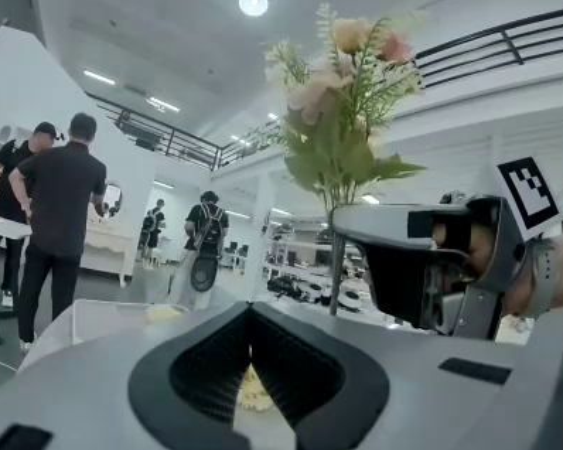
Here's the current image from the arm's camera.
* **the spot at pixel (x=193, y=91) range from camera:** 541.4 cm.
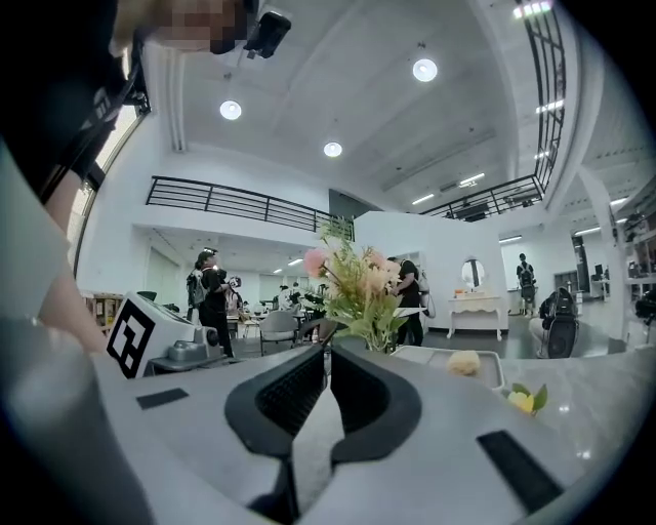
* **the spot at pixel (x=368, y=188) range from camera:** 594.9 cm.
